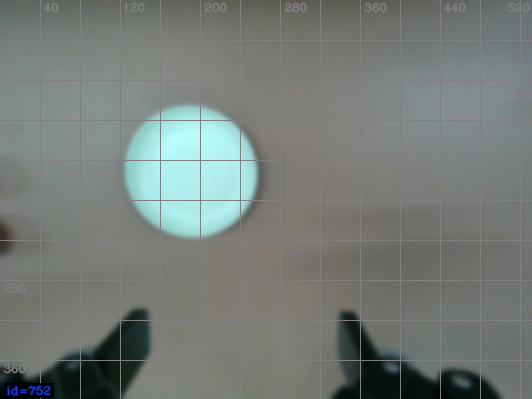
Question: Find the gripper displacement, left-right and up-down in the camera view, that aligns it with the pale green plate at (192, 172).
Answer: left: 12.1 cm, up: 6.2 cm

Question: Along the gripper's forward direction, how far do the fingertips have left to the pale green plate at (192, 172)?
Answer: 42.6 cm

